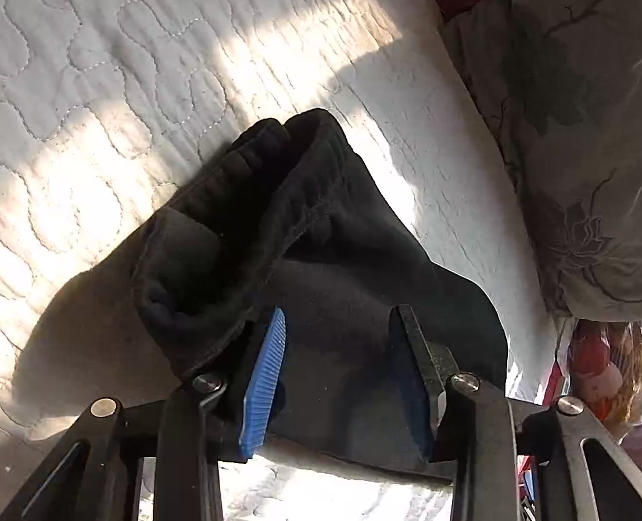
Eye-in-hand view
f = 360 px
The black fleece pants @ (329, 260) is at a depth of 17 centimeters.
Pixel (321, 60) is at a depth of 17 centimeters.
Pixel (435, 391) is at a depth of 8 centimeters.
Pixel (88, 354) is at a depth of 10 centimeters.
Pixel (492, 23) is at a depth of 29 centimeters.
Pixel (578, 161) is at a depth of 35 centimeters.
